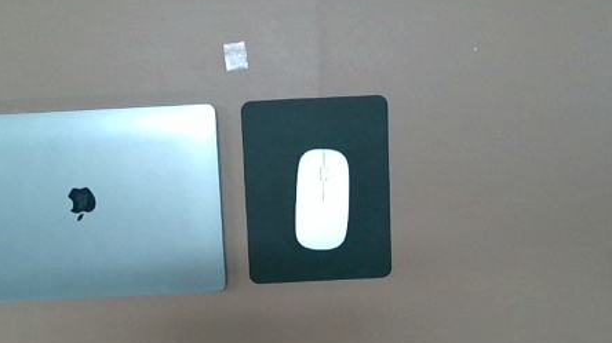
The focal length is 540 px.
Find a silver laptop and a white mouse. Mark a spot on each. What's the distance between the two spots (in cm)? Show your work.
Silver laptop: at (82, 203), depth ≈ 59.7 cm
White mouse: at (323, 168), depth ≈ 60.1 cm
Gap in the image plane ≈ 27.3 cm
Depth gap = 60.1 - 59.7 = 0.4 cm
Distance = √(gap in the image plane² + depth gap²) = √(27.3² + 0.4²) = 27.3 cm
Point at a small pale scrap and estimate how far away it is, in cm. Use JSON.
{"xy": [235, 51], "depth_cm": 58.8}
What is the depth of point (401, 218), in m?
0.61
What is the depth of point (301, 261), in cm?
61.3
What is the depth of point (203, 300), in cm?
61.7
